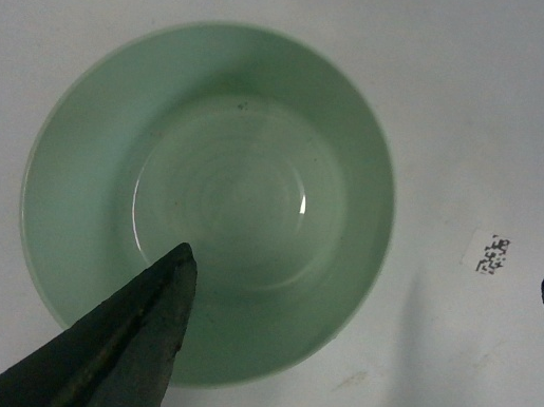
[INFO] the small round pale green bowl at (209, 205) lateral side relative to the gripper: left
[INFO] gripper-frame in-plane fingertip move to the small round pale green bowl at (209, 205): left by 0.063 m; down by 0.034 m
